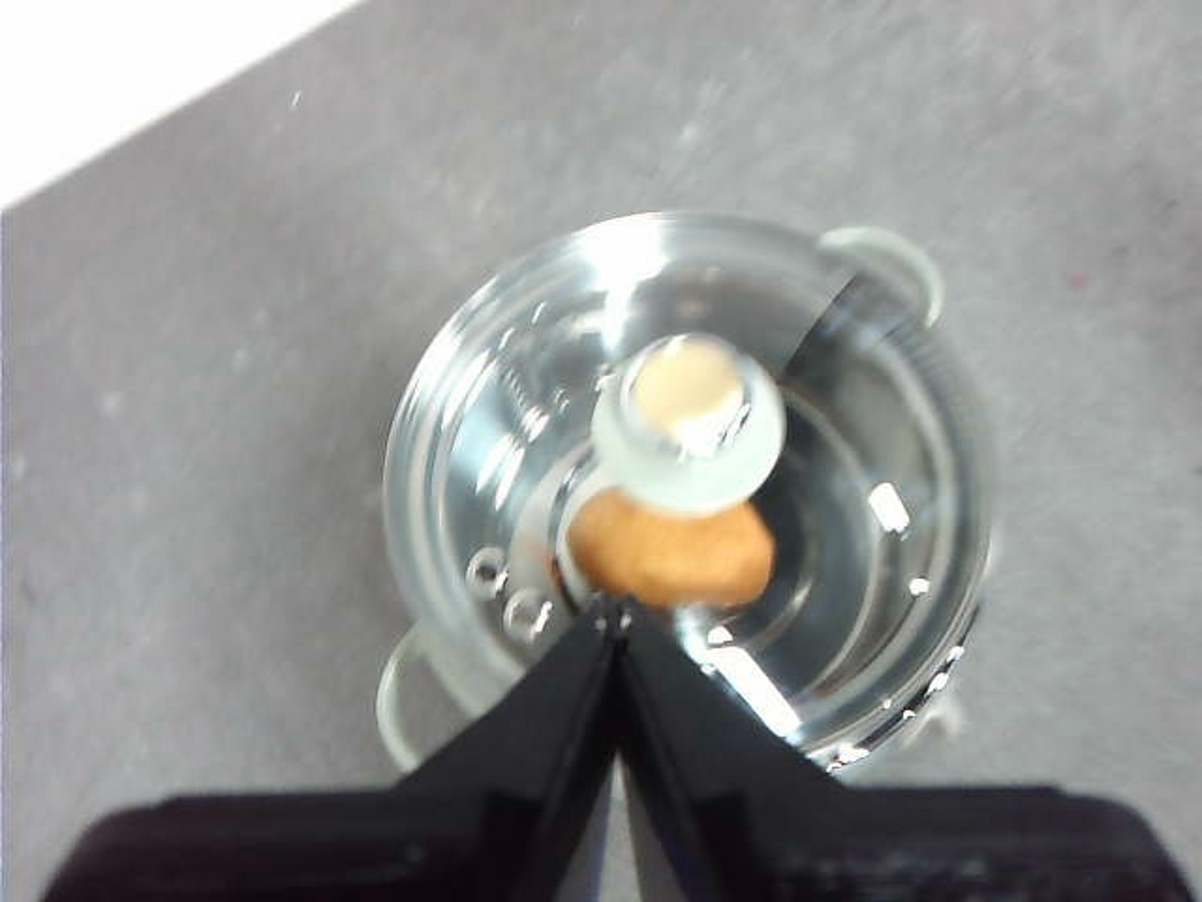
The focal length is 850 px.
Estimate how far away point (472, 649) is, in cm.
32.1
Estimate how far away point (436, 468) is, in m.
0.353
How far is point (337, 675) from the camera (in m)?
0.463
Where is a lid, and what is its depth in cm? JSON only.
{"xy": [862, 508], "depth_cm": 42.4}
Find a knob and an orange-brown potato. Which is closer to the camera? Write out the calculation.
Knob: pixel (688, 421), depth ≈ 29.3 cm
Orange-brown potato: pixel (671, 551), depth ≈ 34.7 cm
Comparison: 29.3 < 34.7
Answer: knob
